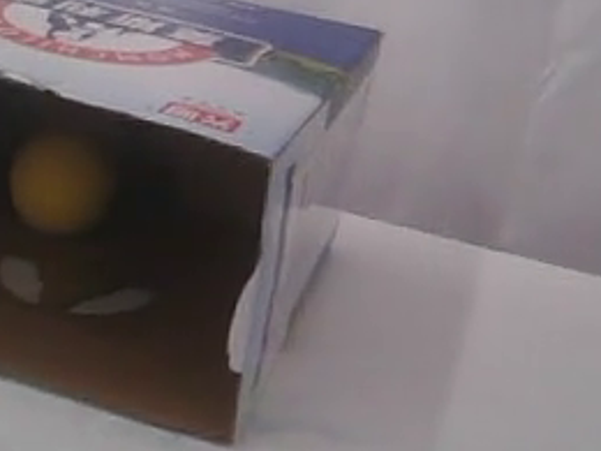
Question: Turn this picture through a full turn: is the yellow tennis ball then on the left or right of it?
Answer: Left

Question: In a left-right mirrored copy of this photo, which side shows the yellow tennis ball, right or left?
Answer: Right

